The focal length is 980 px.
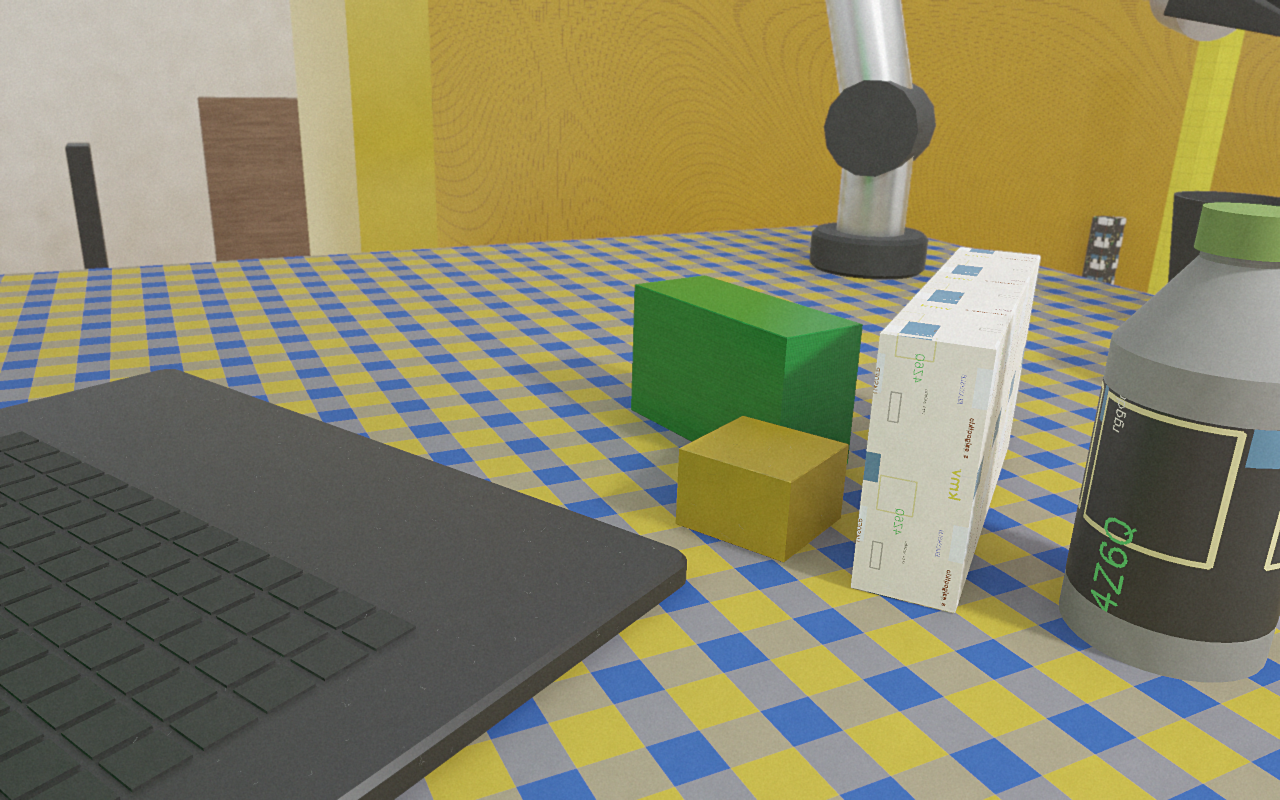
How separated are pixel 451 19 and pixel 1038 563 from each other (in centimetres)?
480.2

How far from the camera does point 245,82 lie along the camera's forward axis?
13.093 ft

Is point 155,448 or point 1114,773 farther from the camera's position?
point 155,448

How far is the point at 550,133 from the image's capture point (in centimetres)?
459.7

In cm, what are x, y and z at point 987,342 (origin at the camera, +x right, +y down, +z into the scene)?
(11.4, -1.9, 32.3)

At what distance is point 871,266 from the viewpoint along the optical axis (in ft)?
2.855

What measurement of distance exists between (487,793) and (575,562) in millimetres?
106

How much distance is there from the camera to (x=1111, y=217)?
3549mm

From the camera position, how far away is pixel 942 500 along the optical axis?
341 mm

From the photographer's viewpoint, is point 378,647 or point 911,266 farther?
point 911,266

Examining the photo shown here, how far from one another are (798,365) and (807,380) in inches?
0.41

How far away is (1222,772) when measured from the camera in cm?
27.7

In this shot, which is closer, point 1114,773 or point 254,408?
point 1114,773

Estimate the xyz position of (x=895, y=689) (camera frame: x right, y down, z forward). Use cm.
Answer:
(8.0, 9.1, 30.9)

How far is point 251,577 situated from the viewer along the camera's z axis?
1.104 ft

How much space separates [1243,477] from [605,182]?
4.373m

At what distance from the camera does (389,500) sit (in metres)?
0.398
